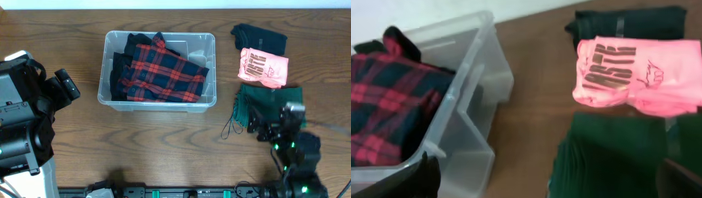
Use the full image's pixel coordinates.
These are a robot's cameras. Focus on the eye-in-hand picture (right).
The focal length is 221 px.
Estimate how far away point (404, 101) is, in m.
0.292
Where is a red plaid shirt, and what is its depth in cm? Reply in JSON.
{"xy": [379, 109], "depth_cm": 29.6}
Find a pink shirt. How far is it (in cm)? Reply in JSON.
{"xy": [641, 75], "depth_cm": 30.9}
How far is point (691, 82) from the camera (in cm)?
28.4
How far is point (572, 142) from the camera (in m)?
0.255
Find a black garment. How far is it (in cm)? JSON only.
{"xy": [630, 20], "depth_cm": 39.5}
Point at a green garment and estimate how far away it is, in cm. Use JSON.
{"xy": [617, 167], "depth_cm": 23.4}
